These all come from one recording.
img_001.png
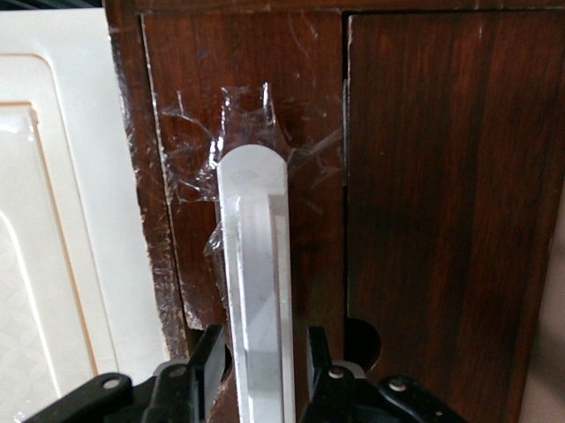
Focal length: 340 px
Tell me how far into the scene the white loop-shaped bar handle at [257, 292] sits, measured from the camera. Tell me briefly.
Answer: 130 millimeters.
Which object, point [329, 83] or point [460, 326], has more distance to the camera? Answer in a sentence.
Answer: The more distant is point [460, 326].
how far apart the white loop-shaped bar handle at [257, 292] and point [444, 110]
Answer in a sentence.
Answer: My estimate is 115 millimeters.
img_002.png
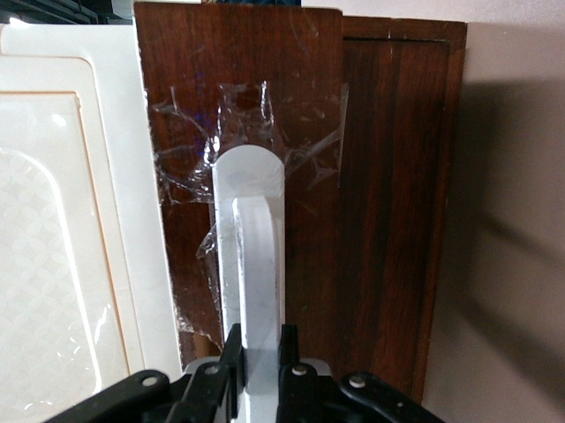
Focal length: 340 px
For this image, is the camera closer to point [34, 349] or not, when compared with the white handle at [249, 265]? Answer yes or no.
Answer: No
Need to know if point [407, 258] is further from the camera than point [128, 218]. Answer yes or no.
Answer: Yes
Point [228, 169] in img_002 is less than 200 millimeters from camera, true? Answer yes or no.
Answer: Yes
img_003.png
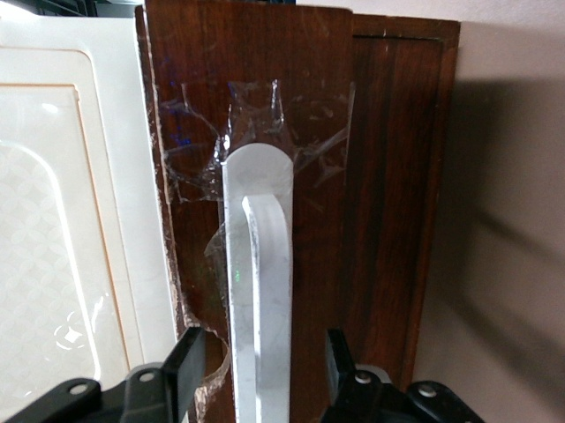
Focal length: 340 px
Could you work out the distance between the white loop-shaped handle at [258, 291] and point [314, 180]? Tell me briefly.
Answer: Around 57 millimeters, point to point.
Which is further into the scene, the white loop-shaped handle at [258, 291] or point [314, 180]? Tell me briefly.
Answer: point [314, 180]
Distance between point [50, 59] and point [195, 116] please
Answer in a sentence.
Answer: I'd say 131 millimeters.
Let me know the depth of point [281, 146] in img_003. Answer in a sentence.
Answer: Point [281, 146] in img_003 sits about 147 millimeters away.
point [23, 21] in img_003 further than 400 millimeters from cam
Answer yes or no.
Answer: No
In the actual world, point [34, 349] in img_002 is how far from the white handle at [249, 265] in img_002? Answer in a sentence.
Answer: My estimate is 225 millimeters.
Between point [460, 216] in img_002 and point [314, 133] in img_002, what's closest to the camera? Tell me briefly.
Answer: Closer: point [314, 133] in img_002
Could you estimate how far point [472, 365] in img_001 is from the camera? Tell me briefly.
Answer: Roughly 201 millimeters.
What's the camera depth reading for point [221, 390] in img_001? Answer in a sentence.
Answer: The depth is 186 millimeters.
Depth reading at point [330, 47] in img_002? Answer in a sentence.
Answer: Point [330, 47] in img_002 sits about 137 millimeters away.
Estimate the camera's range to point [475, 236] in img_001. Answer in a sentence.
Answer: The camera is 174 millimeters from point [475, 236] in img_001.
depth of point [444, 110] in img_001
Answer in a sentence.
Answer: The camera is 153 millimeters from point [444, 110] in img_001.
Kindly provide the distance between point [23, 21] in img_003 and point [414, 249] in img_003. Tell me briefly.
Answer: approx 301 millimeters
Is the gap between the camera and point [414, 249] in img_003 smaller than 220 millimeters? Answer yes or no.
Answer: No
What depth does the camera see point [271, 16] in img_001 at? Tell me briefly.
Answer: 137 millimeters.
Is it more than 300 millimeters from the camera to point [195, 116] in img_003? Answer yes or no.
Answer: No
